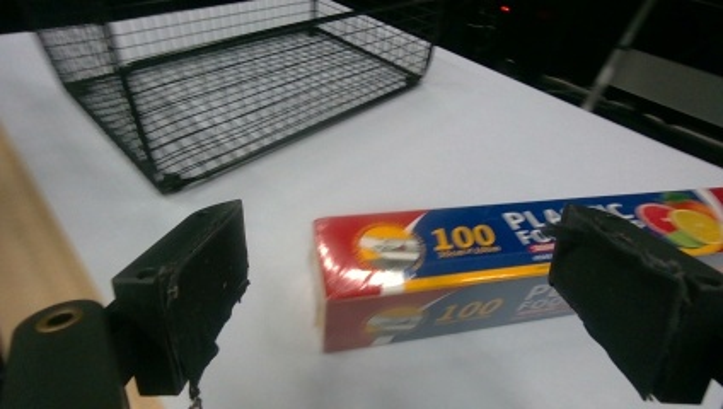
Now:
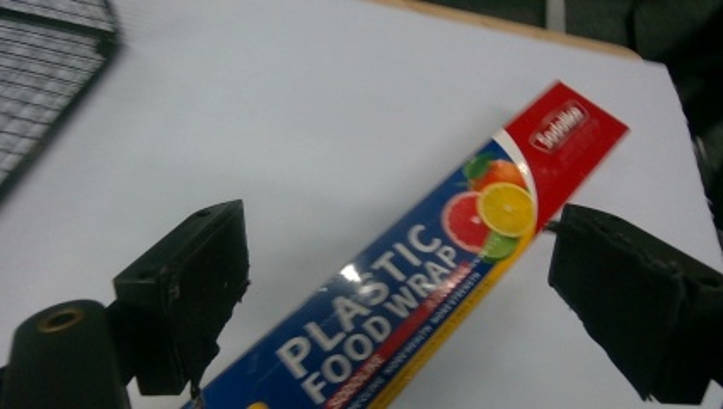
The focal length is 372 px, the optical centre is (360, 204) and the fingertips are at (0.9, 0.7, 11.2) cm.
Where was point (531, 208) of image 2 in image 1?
[719, 232]
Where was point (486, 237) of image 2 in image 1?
[675, 230]
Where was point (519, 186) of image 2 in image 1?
[710, 217]
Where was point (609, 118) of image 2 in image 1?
out of view
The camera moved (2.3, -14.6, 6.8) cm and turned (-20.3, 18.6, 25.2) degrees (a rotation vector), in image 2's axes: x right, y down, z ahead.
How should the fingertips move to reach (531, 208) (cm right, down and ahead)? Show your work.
In image 1: (719, 232)
Lens distortion: small
Corrected for the turn = (719, 232) rotated by (20.3, -18.6, -25.2) degrees = (515, -7)
Disparity in y = -7 - 208 = -215 px
Pixels from centre = -7 - 204 = -211 px
Depth = (focal length * move down - pixels from centre * move ahead) / disparity = (372 * (-14.6) - (-211) * 6.8) / (-215) = (-5431.2 - (-1434.8)) / (-215) = -3996.4 / (-215) = 18.6 cm
Right of the camera = (x - centre x) * depth / focal length = (531 - 360) * 18.6 / 372 = 8.6 cm
Down from the camera = (y - centre y) * depth / focal length = (208 - 204) * 18.6 / 372 = 0.2 cm
From the fingertips = (right, down, depth) - fingertips = (8.6, 0.2, 18.6) - (0.9, 0.7, 11.2) = (7.7, -0.5, 7.4) cm
Between the fingers? no
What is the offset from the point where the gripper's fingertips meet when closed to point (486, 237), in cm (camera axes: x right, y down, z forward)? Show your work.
In image 1: (675, 230)
Lens distortion: small
Corrected for the turn = (675, 230) rotated by (20.3, -18.6, -25.2) degrees = (485, 4)
Disparity in y = 4 - 237 = -233 px
Pixels from centre = 4 - 204 = -200 px
Depth = (focal length * move down - pixels from centre * move ahead) / disparity = (372 * (-14.6) - (-200) * 6.8) / (-233) = (-5431.2 - (-1360)) / (-233) = -4071.2 / (-233) = 17.5 cm
Right of the camera = (x - centre x) * depth / focal length = (486 - 360) * 17.5 / 372 = 5.9 cm
Down from the camera = (y - centre y) * depth / focal length = (237 - 204) * 17.5 / 372 = 1.6 cm
From the fingertips = (right, down, depth) - fingertips = (5.9, 1.6, 17.5) - (0.9, 0.7, 11.2) = (5.0, 0.9, 6.3) cm
Between the fingers? no
